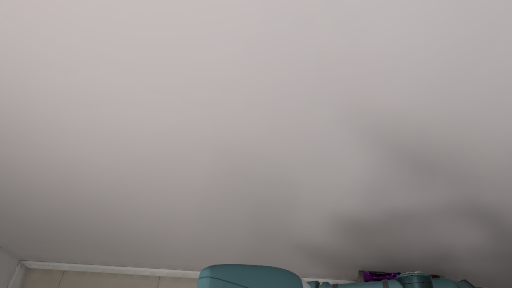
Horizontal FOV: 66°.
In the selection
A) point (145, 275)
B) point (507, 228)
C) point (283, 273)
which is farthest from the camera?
point (145, 275)

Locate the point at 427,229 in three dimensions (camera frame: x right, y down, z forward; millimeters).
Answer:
(725, 361, 1671)

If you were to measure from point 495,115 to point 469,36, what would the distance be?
313 mm

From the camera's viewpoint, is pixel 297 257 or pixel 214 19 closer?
pixel 214 19

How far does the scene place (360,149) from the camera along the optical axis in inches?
50.07

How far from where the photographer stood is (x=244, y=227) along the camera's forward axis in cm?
179.3

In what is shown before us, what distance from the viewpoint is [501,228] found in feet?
5.29

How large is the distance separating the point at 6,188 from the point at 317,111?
1371 mm

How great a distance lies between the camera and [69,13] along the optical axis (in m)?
0.94

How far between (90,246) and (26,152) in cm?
86.3

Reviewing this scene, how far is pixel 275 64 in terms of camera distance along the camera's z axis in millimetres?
1018

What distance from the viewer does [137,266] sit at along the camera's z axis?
232.0 cm

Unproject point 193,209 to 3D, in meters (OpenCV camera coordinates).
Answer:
(-0.267, 0.280, 1.692)

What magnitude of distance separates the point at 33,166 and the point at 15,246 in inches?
38.86

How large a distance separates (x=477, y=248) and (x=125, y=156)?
5.137 ft

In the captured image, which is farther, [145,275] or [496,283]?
[145,275]

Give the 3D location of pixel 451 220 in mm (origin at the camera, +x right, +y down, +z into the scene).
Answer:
(788, 308, 1594)

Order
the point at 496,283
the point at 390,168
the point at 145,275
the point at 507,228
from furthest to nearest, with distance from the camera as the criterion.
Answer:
1. the point at 145,275
2. the point at 496,283
3. the point at 507,228
4. the point at 390,168

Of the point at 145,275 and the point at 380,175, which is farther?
the point at 145,275

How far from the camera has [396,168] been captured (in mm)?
1339

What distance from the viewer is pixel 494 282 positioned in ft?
6.84

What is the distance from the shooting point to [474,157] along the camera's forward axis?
1259mm

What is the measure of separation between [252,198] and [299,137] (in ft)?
1.43
